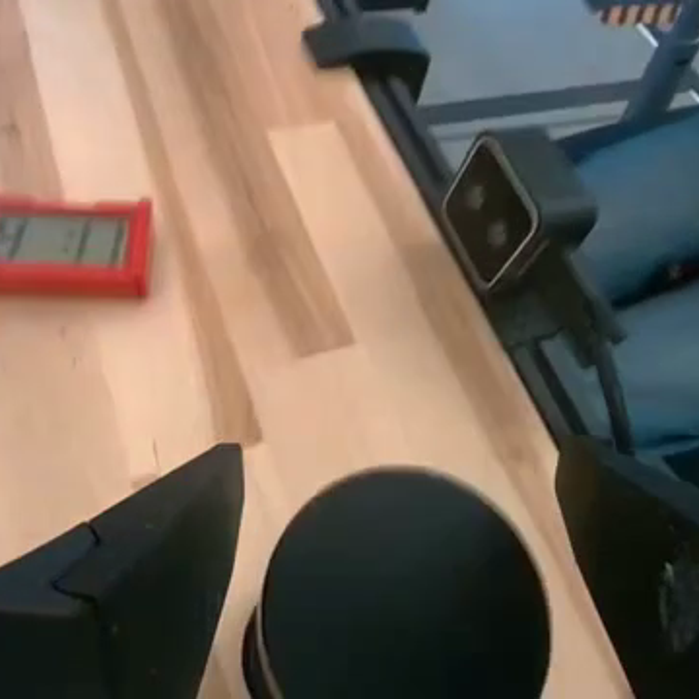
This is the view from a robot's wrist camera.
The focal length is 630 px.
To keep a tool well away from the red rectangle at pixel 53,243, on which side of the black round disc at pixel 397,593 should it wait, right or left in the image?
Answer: Right
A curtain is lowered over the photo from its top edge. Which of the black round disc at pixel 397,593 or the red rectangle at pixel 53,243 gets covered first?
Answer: The red rectangle
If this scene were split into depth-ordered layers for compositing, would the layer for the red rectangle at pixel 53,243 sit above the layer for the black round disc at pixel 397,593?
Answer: No
